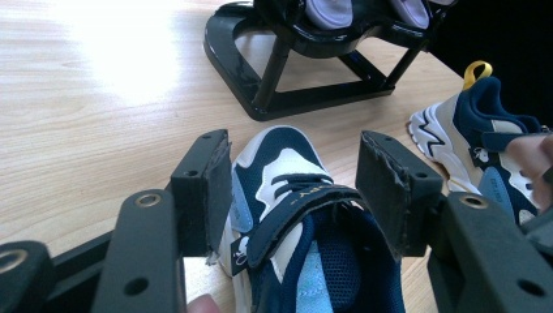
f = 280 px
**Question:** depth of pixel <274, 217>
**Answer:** 6 inches

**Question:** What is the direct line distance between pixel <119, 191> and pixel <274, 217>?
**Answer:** 5 inches

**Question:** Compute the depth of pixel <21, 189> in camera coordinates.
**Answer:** 7 inches

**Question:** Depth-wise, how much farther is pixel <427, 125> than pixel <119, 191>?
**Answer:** 6 inches

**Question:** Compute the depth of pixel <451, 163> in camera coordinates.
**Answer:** 13 inches

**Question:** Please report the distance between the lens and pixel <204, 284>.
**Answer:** 7 inches

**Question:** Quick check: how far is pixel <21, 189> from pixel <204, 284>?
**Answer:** 5 inches

